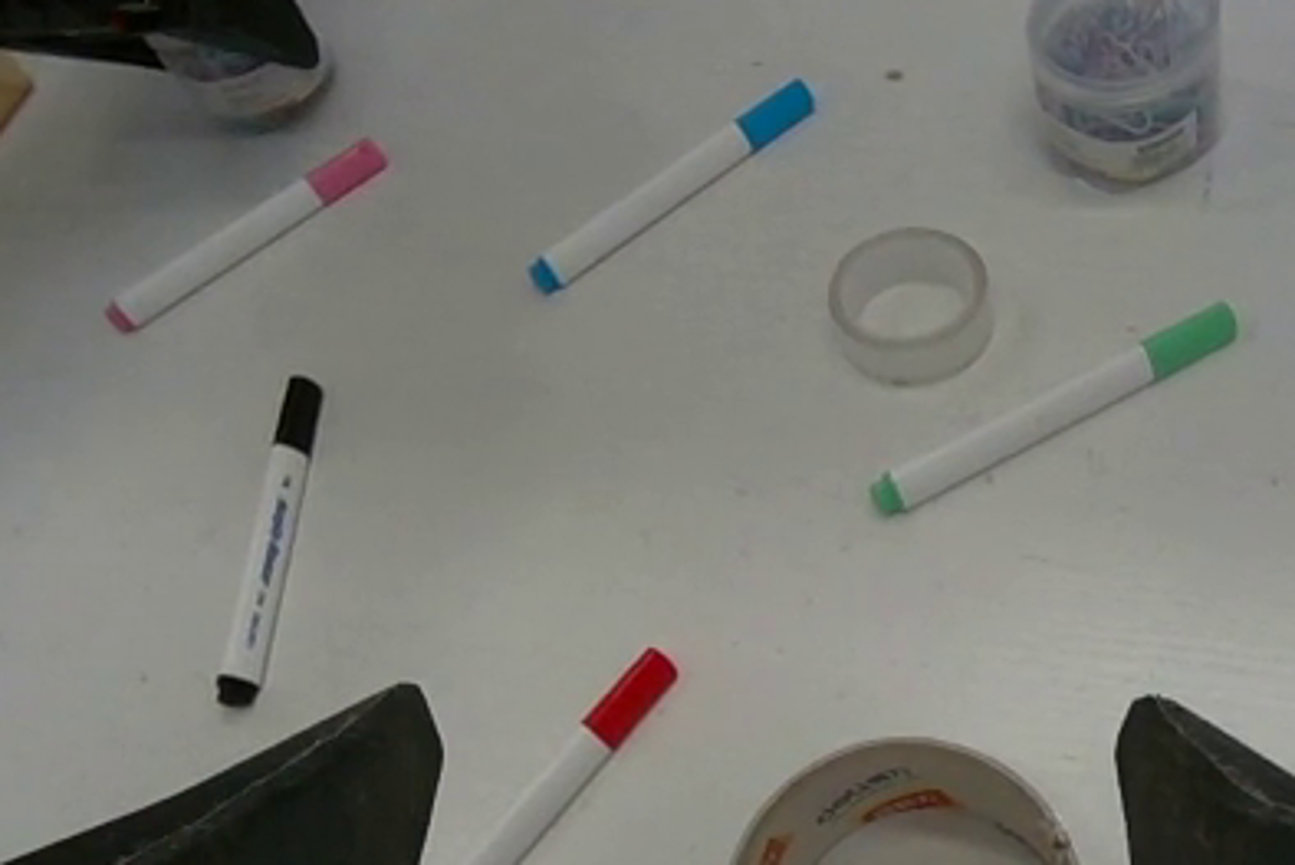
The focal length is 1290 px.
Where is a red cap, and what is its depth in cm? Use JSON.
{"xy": [649, 679], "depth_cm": 37.6}
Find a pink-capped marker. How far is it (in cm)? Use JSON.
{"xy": [356, 166], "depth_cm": 50.6}
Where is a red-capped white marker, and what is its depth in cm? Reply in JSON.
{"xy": [599, 735], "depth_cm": 37.0}
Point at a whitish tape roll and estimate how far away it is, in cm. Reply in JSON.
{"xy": [875, 784], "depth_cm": 32.7}
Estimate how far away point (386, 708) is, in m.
0.136
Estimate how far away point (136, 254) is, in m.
0.519
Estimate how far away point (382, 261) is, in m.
0.487
